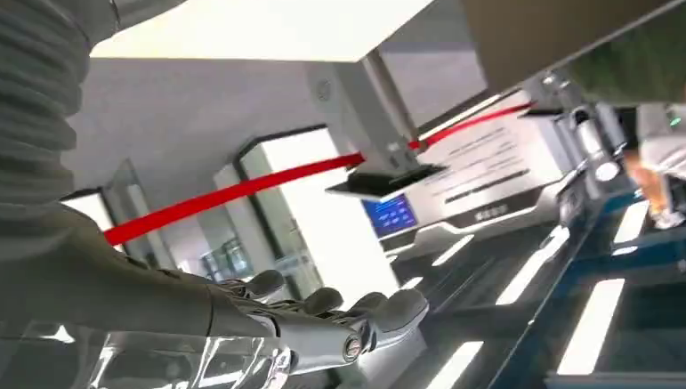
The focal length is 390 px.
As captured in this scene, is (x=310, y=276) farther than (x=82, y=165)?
Yes

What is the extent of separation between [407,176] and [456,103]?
17.366 ft

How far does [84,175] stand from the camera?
9.017 feet

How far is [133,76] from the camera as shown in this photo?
6.277 ft

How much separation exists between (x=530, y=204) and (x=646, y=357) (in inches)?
155.67

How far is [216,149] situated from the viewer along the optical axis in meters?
3.448

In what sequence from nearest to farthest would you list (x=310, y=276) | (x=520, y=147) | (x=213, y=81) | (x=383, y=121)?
(x=383, y=121), (x=213, y=81), (x=310, y=276), (x=520, y=147)

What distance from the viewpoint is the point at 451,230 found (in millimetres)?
7601

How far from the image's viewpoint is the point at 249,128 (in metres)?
3.335

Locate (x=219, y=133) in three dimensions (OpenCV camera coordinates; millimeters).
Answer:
(-1021, -498, 3149)

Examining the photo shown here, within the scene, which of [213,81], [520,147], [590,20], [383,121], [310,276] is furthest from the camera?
[520,147]

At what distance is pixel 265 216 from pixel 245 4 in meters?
3.544

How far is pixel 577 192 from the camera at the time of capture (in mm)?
4932

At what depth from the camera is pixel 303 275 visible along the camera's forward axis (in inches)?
143.45

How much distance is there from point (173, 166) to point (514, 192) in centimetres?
540.7

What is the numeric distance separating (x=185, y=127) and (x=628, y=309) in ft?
12.579

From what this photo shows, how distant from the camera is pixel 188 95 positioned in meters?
2.334

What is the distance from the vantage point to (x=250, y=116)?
3.093 metres

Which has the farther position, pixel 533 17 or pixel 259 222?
pixel 259 222

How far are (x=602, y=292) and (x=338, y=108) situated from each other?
2979 mm

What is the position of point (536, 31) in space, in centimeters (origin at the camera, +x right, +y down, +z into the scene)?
(14.1, -11.9, 28.6)

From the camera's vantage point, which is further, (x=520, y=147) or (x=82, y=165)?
(x=520, y=147)

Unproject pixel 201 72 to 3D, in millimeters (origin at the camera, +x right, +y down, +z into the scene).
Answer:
(-798, -687, 2151)
